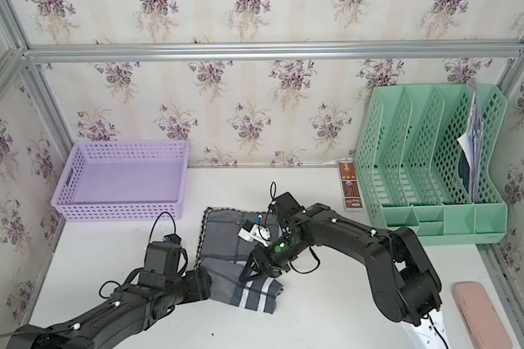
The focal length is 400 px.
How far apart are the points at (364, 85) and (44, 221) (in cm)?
93.8
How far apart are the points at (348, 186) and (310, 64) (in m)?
0.361
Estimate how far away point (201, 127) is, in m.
1.166
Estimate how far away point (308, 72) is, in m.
1.055
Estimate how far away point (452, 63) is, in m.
1.031
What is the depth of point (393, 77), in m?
1.066
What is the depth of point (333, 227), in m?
0.734
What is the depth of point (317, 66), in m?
1.039
